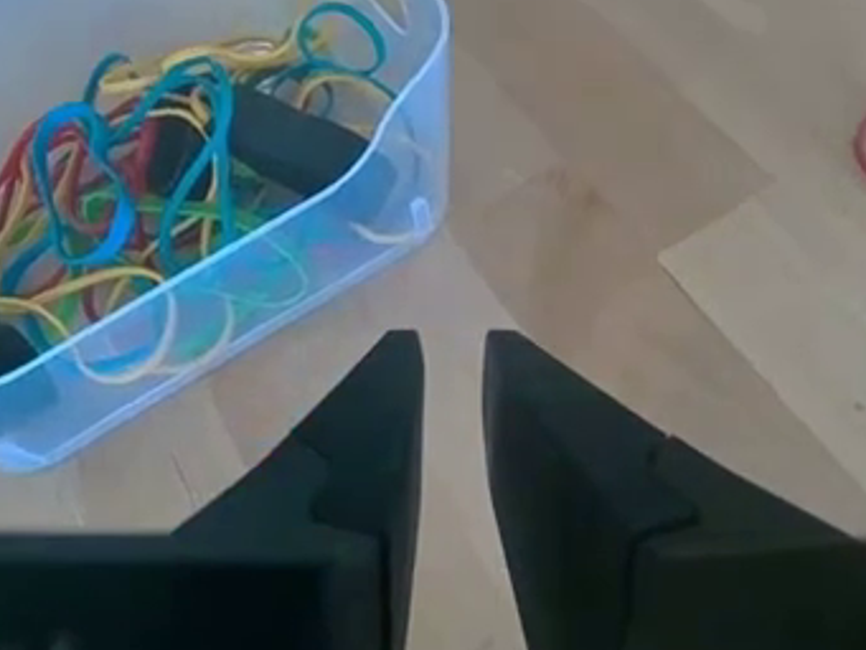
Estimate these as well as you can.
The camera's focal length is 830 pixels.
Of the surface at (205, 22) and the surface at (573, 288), the surface at (573, 288) is lower.
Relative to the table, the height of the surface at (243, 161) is 3.5cm.
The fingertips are 12.8cm off the table.
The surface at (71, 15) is 5.1cm above the table.
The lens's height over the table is 23.1cm.
